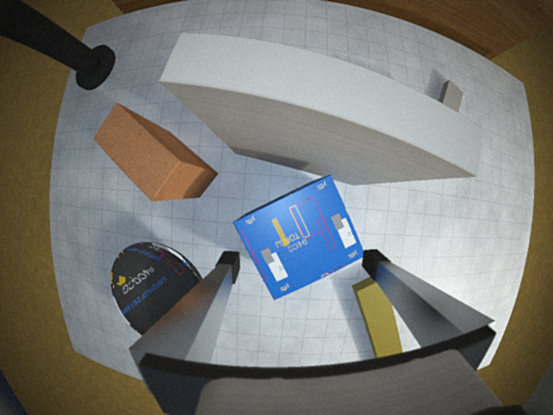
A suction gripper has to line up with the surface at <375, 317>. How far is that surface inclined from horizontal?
0°
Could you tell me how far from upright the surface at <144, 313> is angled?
35°
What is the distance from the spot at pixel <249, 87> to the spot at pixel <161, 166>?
12.3 cm
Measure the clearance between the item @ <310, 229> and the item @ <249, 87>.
0.7 cm
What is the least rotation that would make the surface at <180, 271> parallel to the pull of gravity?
90°
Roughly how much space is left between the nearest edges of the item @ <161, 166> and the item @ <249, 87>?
3.5 cm
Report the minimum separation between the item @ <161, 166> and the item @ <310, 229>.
6.2 cm
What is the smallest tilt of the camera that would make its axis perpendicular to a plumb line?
86°
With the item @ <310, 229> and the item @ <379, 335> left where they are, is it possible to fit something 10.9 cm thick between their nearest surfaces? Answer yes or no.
no
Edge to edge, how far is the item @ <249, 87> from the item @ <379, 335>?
13.4 cm
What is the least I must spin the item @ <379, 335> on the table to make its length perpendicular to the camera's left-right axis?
21°
